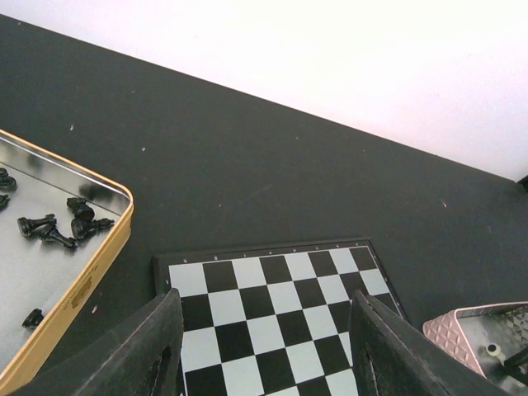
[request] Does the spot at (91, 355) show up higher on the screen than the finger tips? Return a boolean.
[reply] false
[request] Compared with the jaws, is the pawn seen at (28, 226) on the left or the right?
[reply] left
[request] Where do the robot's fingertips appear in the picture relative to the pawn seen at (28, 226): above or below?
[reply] below
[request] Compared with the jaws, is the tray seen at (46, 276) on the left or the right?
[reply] left
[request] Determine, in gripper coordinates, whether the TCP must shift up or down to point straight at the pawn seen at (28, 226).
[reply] down
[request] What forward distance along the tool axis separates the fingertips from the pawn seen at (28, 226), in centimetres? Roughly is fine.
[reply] 17
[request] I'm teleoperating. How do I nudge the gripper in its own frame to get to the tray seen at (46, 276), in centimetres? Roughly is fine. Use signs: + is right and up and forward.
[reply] -19, -11, 15
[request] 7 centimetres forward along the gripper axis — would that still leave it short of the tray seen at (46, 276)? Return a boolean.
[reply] true
